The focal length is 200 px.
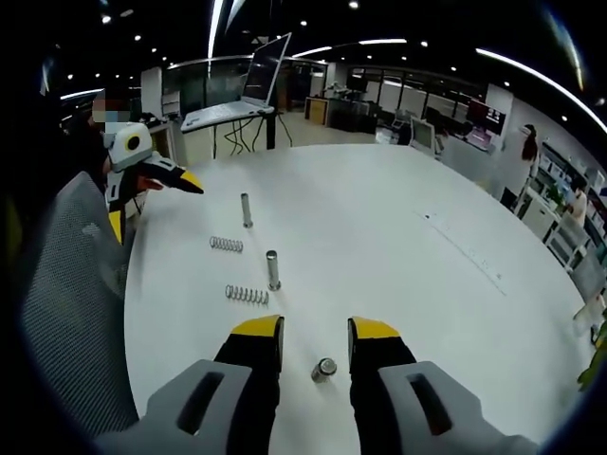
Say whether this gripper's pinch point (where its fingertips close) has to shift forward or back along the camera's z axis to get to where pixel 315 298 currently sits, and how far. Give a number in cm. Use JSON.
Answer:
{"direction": "forward", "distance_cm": 10.8}

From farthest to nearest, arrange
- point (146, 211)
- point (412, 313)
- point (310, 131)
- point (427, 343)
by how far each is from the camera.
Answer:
point (310, 131)
point (146, 211)
point (412, 313)
point (427, 343)

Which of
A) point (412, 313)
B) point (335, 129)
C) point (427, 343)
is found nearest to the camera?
point (427, 343)

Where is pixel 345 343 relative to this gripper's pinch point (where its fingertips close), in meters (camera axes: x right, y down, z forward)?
(0.033, 0.060, 0.064)

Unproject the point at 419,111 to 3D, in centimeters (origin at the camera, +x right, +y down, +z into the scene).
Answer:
(311.1, -344.5, 440.5)

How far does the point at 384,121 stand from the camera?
190.78 inches

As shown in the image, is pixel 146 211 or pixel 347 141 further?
pixel 347 141

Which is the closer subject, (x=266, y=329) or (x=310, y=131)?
(x=266, y=329)

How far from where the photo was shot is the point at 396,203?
42.8cm

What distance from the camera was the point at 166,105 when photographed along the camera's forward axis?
3.898 m

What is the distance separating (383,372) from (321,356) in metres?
0.149

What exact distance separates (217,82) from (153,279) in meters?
6.330

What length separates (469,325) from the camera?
0.199 meters

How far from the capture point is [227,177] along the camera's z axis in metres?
0.454

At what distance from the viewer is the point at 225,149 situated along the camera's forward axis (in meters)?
2.888

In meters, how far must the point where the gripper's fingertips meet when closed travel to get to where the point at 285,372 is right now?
0.090

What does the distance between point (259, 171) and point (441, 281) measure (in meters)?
0.473

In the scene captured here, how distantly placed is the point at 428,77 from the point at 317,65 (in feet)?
11.078

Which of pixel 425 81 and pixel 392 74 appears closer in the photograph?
pixel 425 81

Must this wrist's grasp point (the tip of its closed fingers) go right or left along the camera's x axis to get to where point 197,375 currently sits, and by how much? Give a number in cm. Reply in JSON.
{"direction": "left", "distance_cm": 4.4}

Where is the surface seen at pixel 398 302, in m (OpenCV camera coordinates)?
(0.114, 0.094, 0.233)

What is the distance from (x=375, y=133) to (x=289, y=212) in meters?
5.370

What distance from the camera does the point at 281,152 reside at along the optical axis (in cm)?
61.6

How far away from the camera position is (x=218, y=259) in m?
0.262

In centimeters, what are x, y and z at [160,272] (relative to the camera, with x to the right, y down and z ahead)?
(-21.9, 6.0, 22.6)

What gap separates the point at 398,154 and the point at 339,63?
251.10 inches

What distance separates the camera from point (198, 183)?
274mm
